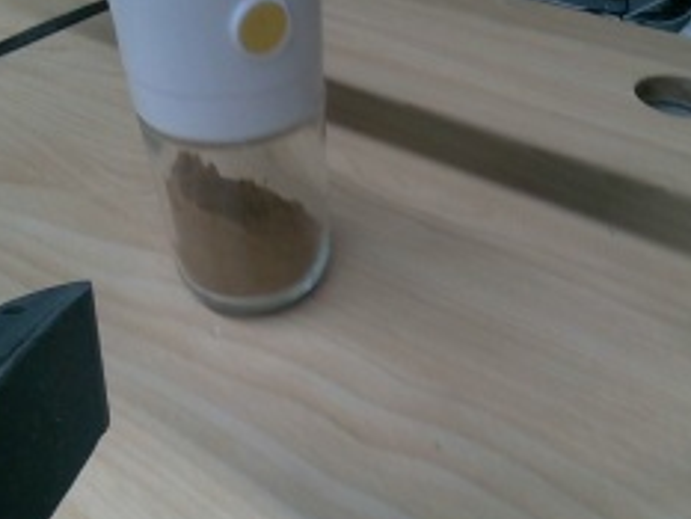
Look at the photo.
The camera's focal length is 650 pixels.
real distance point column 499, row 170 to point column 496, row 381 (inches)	5
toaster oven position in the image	Toaster oven not found.
